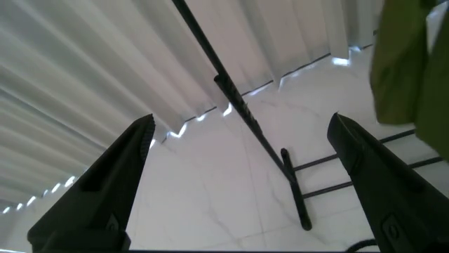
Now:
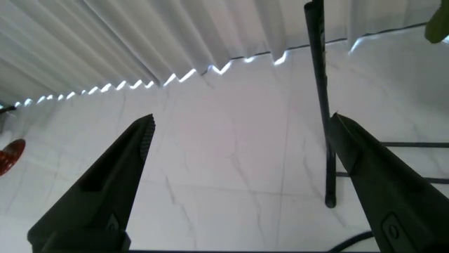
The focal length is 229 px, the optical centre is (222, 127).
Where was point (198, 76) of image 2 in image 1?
[159, 144]
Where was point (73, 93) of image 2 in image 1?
[34, 197]
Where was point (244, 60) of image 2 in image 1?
[197, 119]
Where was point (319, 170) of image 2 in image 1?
[287, 198]
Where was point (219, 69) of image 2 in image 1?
[177, 133]
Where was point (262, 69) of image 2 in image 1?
[215, 123]
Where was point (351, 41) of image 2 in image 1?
[277, 81]
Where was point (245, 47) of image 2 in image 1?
[193, 108]
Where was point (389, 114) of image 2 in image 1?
[325, 131]
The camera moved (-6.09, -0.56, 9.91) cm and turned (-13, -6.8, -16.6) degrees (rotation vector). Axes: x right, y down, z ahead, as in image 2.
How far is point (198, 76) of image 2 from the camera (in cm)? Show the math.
Match in image 1: (159, 144)
Lens distortion: small
Corrected for the turn = (159, 144) rotated by (13, 6.8, 16.6) degrees = (192, 78)
Shift in x = 192 - 198 = -6 px, too small to triangulate
Depth ≈ 164.4 cm
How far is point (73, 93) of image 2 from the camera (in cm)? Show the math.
Match in image 1: (34, 197)
Lens distortion: small
Corrected for the turn = (34, 197) rotated by (13, 6.8, 16.6) degrees = (74, 94)
Shift in x = 74 - 73 = 1 px, too small to triangulate
Depth ≈ 225.4 cm
